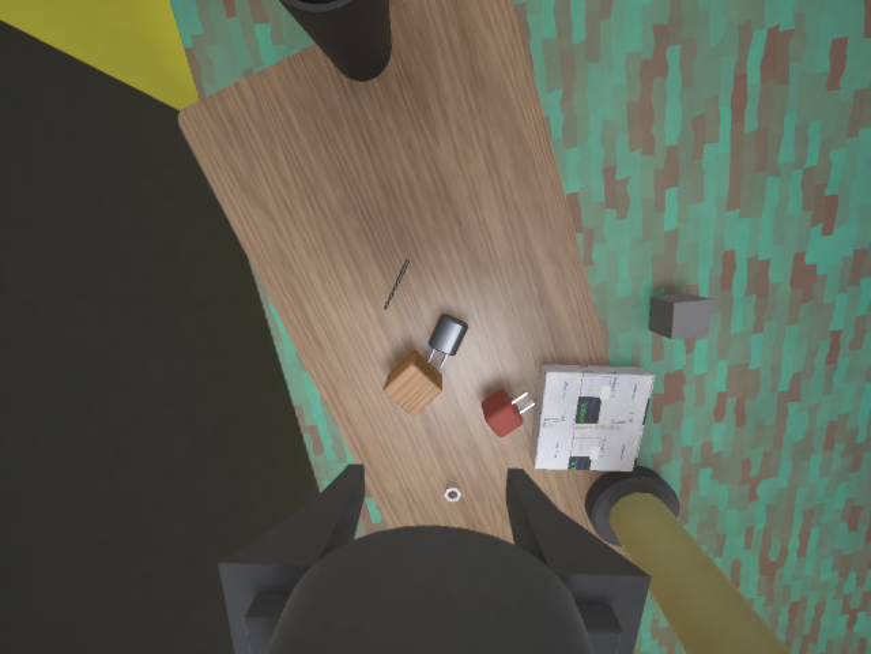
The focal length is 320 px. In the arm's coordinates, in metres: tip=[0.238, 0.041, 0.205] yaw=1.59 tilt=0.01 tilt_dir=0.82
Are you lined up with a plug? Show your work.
Plug: at (447, 335)
Spot straight below the gripper: (436, 346)
Gap right in the picture ≈ 0.009 m
Gap up in the picture ≈ 0.011 m
Picture right, in the arm's axes = (cos(yaw), sin(yaw)) = (cos(1.59), sin(1.59)) = (-0.019, 1.000)
Picture up, in the arm's axes = (-sin(yaw), cos(yaw)) = (-1.000, -0.019)
Move = gap right × picture right + gap up × picture up = 0.009 × (-0.019, 1.000) + 0.011 × (-1.000, -0.019) = (-0.011, 0.009) m
Target = tip + move = (0.238, 0.041) + (-0.011, 0.009) = (0.227, 0.050) m
Length of the move = √((-0.011)² + 0.009²) = 0.014 m
Lined up (within 0.02 m)? 0.014 < 0.02, so yes
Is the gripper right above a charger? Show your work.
Charger: at (504, 412)
Spot straight below the gripper: (436, 346)
Gap right in the picture ≈ 0.061 m
Gap up in the picture ≈ -0.053 m
Picture right, in the arm's axes = (cos(yaw), sin(yaw)) = (cos(1.59), sin(1.59)) = (-0.019, 1.000)
Picture up, in the arm's axes = (-sin(yaw), cos(yaw)) = (-1.000, -0.019)
Move = gap right × picture right + gap up × picture up = 0.061 × (-0.019, 1.000) + (-0.053) × (-1.000, -0.019) = (0.052, 0.062) m
Target = tip + move = (0.238, 0.041) + (0.052, 0.062) = (0.290, 0.103) m
Length of the move = √(0.052² + 0.062²) = 0.081 m
Lined up (within 0.02 m)? 0.081 ≥ 0.02, so no
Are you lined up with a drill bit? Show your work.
Drill bit: at (398, 281)
Spot straight below the gripper: (436, 346)
Gap right in the picture ≈ -0.036 m
Gap up in the picture ≈ 0.057 m
Picture right, in the arm's axes = (cos(yaw), sin(yaw)) = (cos(1.59), sin(1.59)) = (-0.019, 1.000)
Picture up, in the arm's axes = (-sin(yaw), cos(yaw)) = (-1.000, -0.019)
Move = gap right × picture right + gap up × picture up = -0.036 × (-0.019, 1.000) + 0.057 × (-1.000, -0.019) = (-0.056, -0.037) m
Target = tip + move = (0.238, 0.041) + (-0.056, -0.037) = (0.182, 0.004) m
Length of the move = √((-0.056)² + (-0.037)²) = 0.067 m
Lined up (within 0.02 m)? 0.067 ≥ 0.02, so no
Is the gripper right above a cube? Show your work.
Cube: at (413, 383)
Spot straight below the gripper: (436, 346)
Gap right in the picture ≈ -0.020 m
Gap up in the picture ≈ -0.028 m
Picture right, in the arm's axes = (cos(yaw), sin(yaw)) = (cos(1.59), sin(1.59)) = (-0.019, 1.000)
Picture up, in the arm's axes = (-sin(yaw), cos(yaw)) = (-1.000, -0.019)
Move = gap right × picture right + gap up × picture up = -0.020 × (-0.019, 1.000) + (-0.028) × (-1.000, -0.019) = (0.028, -0.019) m
Target = tip + move = (0.238, 0.041) + (0.028, -0.019) = (0.266, 0.022) m
Length of the move = √(0.028² + (-0.019)²) = 0.034 m
Lined up (within 0.02 m)? 0.034 ≥ 0.02, so no
